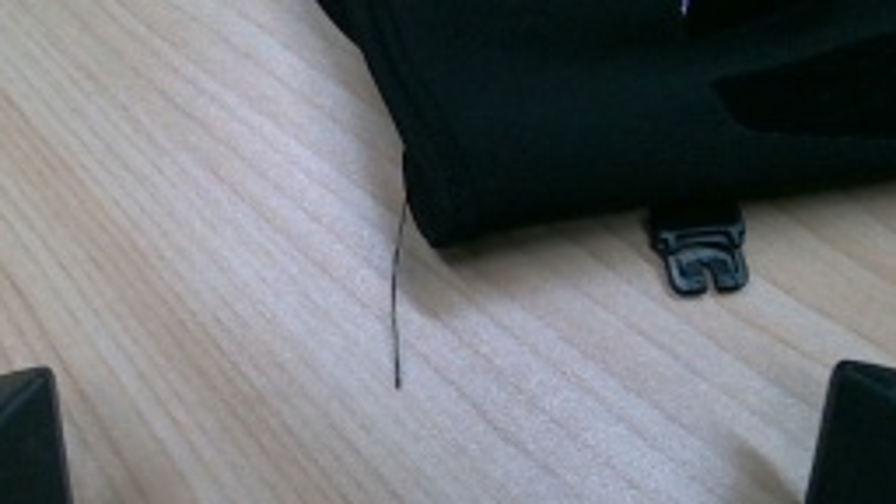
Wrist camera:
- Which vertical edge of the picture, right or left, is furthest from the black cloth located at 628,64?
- Left
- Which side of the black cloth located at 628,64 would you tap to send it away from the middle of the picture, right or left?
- Left
